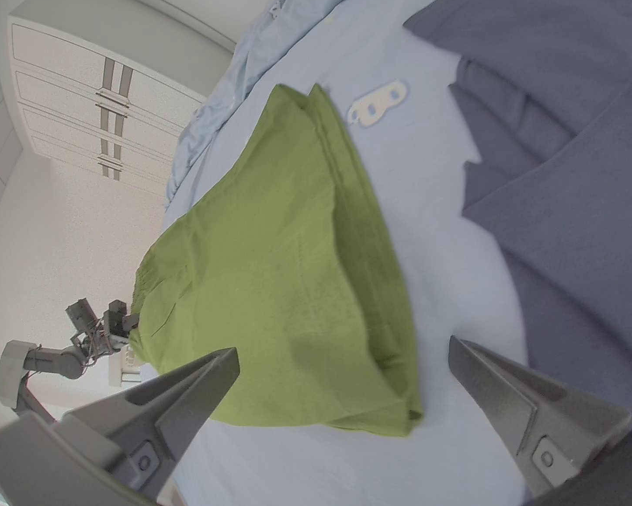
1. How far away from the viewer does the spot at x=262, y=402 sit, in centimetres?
10.9 centimeters
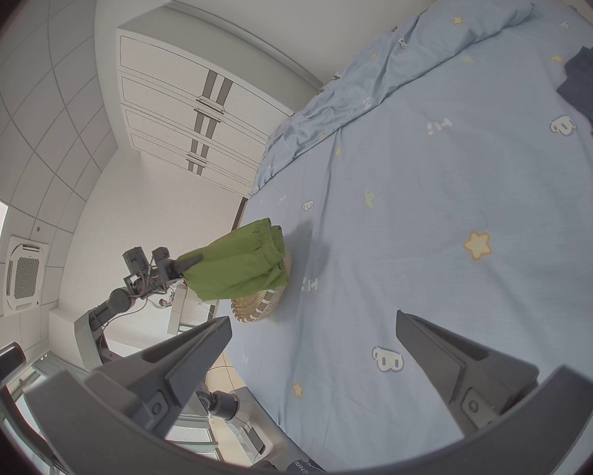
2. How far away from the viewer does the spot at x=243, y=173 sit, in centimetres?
196.4 centimeters
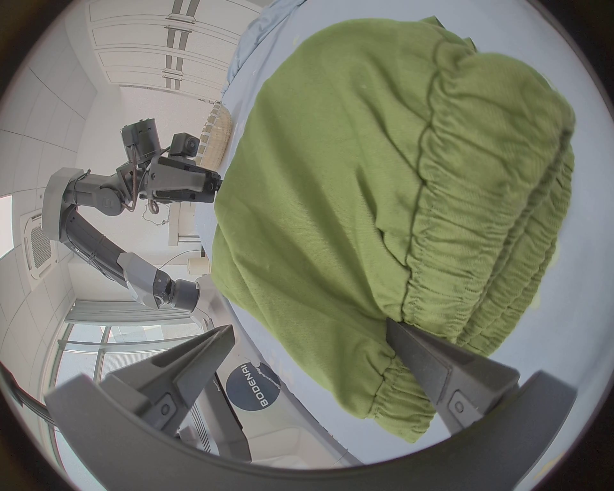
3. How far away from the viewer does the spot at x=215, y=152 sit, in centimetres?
37.7 centimeters
